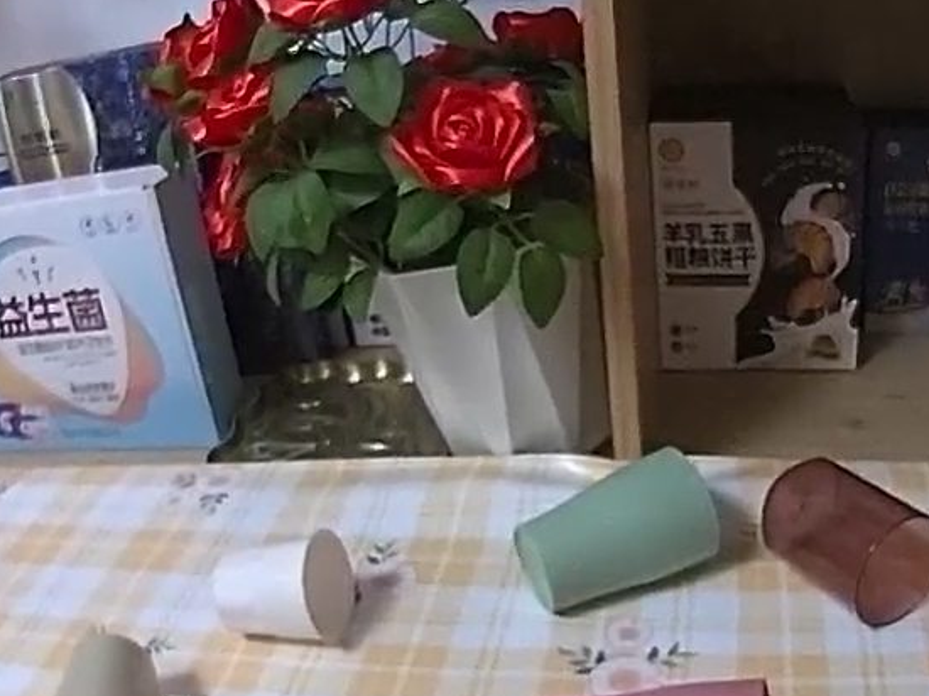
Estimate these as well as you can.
the teal cup at (646, 524) actual length: 11.2 cm
the teal cup at (646, 524) width (real): 6.4 cm
the teal cup at (646, 524) depth estimate: 58.1 cm
estimated depth of the white vase at (505, 387): 69.9 cm
